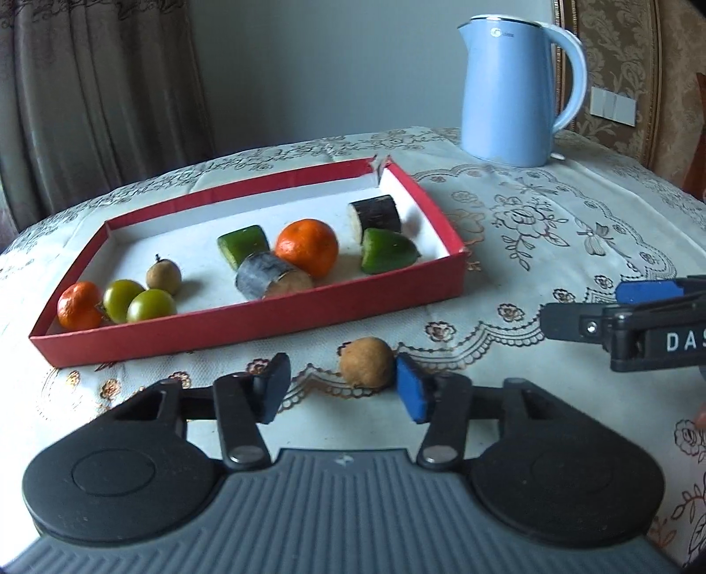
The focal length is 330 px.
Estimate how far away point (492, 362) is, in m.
0.165
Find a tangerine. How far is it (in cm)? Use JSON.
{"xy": [307, 243], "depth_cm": 21.4}
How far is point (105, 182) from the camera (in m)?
0.701
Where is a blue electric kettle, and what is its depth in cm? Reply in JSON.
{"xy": [511, 122], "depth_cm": 38.7}
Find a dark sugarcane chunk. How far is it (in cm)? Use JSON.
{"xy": [376, 212], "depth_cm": 24.3}
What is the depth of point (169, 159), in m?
1.013
